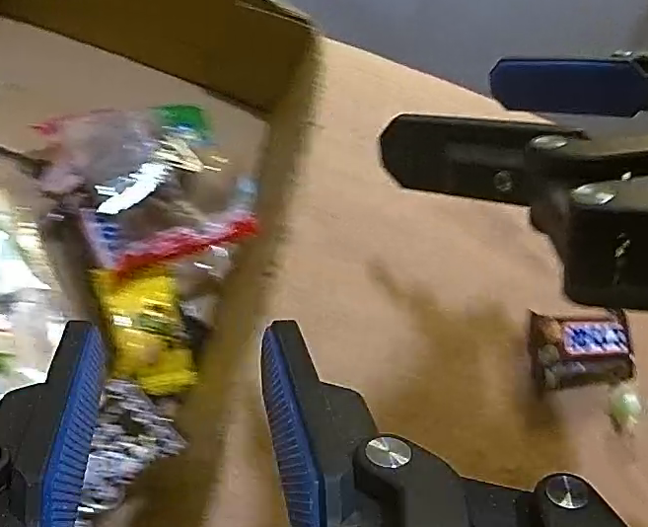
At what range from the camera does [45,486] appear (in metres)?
0.071

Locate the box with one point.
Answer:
(293, 159)

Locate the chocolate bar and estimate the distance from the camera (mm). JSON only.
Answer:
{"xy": [584, 348], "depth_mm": 277}

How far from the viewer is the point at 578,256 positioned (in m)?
0.103

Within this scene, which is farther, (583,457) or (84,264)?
(583,457)

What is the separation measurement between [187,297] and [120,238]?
0.034 m

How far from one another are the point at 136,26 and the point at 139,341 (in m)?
0.147

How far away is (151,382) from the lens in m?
0.198

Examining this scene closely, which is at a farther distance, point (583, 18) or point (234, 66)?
point (583, 18)

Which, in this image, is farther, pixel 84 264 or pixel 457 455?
pixel 457 455

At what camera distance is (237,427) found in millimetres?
220

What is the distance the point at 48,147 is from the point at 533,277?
0.248 m

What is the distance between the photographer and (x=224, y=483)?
0.685 ft

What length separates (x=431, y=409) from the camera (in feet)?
0.837

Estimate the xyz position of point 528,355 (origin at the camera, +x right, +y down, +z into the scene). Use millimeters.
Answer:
(103, 47, 288)

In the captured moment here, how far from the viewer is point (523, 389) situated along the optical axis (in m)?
0.278

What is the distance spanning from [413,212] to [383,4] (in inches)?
22.62

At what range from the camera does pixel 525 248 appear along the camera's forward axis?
12.62 inches

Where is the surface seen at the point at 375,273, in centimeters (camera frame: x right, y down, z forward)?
(2.3, 0.5, 27.6)
